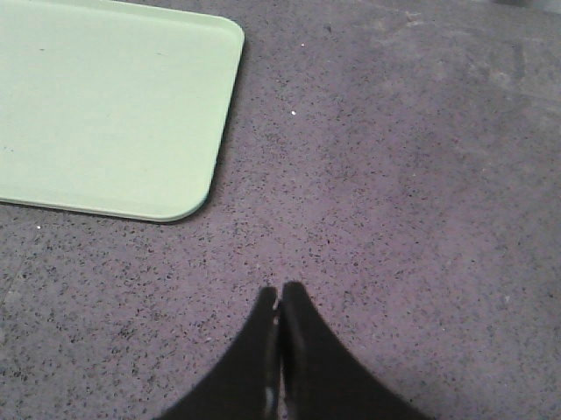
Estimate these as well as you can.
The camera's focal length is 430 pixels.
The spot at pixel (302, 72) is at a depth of 44.5 centimeters.
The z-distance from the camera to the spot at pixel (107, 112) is 38.5 centimeters.
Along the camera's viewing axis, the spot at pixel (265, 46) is 46.5 centimeters out.
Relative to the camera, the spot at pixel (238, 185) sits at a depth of 35.2 centimeters.
